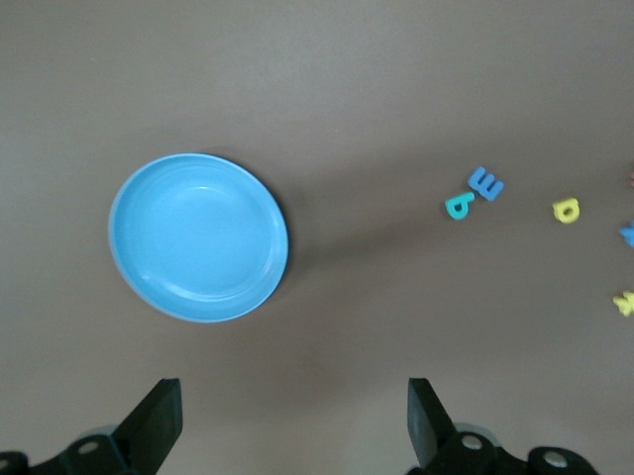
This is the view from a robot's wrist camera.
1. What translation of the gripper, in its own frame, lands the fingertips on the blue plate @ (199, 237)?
13.0 centimeters left, 4.3 centimeters up, 28.4 centimeters forward.
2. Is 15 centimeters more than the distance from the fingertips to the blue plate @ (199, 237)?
No.
